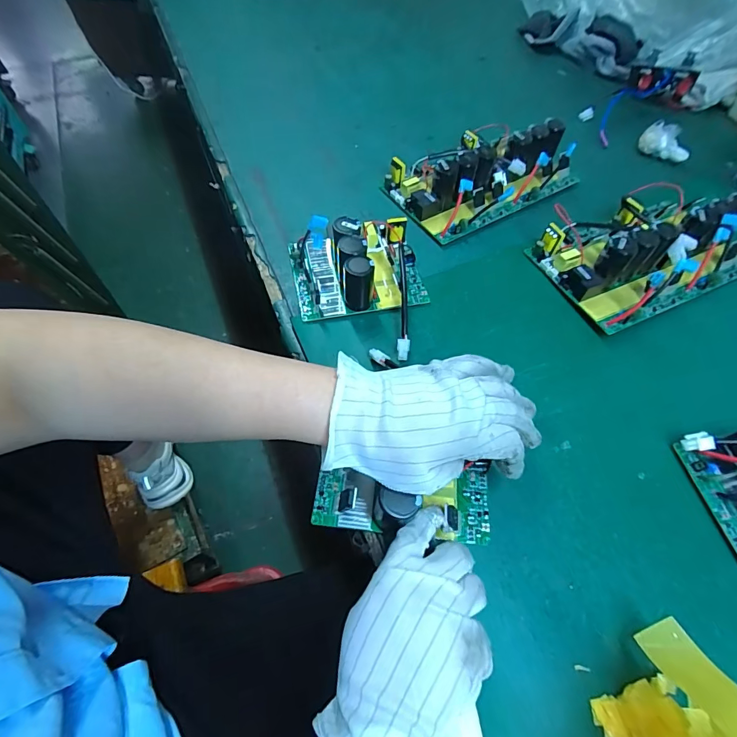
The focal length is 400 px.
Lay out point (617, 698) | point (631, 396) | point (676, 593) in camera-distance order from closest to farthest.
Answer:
point (617, 698) < point (676, 593) < point (631, 396)

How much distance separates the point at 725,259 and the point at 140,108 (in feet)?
8.35

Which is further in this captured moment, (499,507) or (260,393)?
(499,507)

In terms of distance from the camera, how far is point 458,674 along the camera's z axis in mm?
217

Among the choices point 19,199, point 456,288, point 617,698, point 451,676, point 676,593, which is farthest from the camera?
point 19,199

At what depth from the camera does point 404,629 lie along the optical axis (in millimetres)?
227

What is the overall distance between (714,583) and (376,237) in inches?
17.12

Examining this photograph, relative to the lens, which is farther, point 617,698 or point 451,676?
point 617,698

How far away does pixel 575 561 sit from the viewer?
30.6 centimetres

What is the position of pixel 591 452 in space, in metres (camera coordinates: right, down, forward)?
(0.196, 0.074, 0.353)

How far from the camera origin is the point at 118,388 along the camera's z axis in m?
0.23

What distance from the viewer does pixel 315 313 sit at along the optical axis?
419 millimetres

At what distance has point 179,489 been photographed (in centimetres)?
76.5

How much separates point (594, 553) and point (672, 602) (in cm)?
5.8

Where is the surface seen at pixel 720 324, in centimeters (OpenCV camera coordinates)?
(36.7, -4.6, 41.8)

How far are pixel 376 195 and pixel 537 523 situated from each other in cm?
43.7

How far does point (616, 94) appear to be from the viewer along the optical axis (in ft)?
2.12

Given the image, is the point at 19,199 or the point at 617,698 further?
the point at 19,199

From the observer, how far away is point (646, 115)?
2.106 feet

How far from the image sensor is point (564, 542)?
313 mm

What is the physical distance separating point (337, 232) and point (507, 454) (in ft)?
0.91

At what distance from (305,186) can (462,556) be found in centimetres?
49.5

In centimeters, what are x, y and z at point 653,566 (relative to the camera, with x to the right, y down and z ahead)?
(21.7, 15.1, 30.6)
